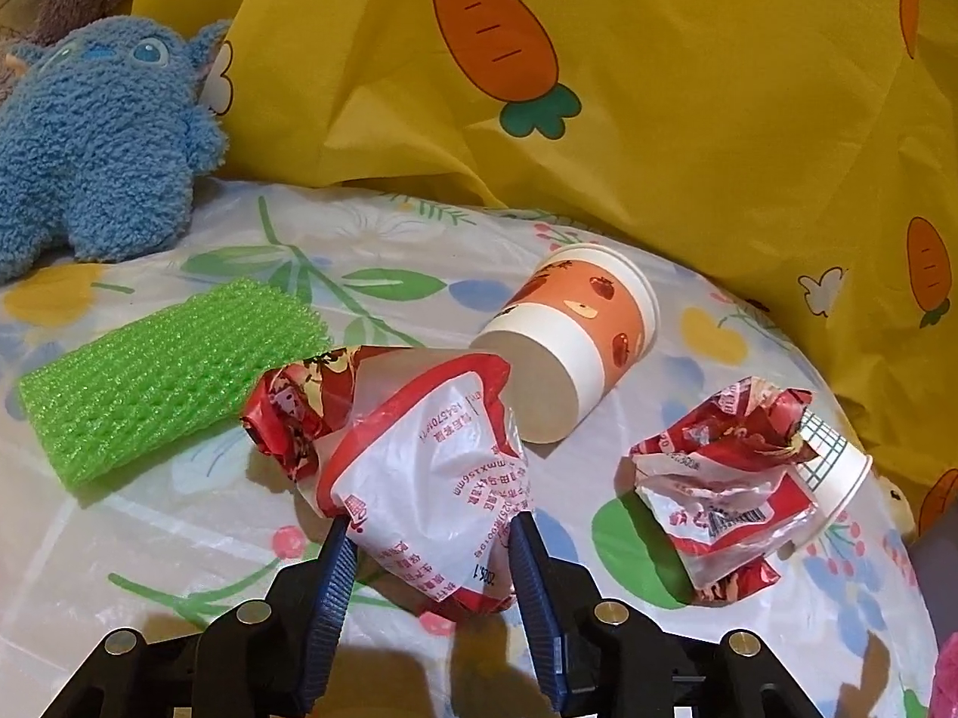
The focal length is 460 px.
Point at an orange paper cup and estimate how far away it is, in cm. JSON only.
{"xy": [579, 323], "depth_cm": 16.8}
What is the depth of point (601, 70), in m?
0.267
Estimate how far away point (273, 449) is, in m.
0.125
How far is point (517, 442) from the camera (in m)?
0.134
